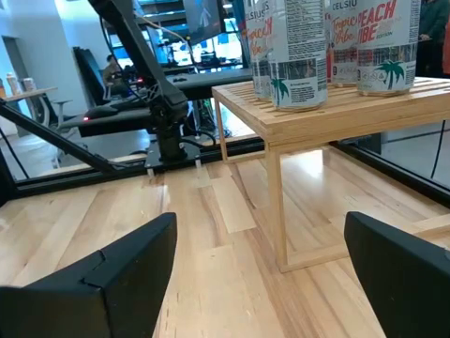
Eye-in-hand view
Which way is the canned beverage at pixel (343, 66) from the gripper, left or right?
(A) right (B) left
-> A
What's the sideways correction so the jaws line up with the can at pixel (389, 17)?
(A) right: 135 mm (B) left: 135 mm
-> A
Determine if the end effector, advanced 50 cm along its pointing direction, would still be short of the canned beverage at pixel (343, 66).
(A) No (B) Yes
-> A
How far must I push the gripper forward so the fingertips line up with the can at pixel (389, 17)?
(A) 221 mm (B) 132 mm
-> A
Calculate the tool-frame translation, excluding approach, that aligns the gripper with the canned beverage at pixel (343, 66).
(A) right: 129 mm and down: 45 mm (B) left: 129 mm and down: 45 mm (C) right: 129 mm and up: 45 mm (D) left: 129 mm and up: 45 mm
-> C
